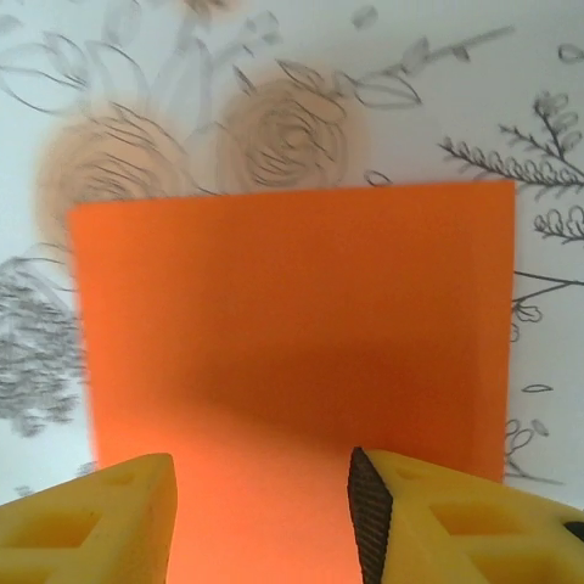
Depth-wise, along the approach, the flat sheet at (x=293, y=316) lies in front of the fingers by 0.02 meters.
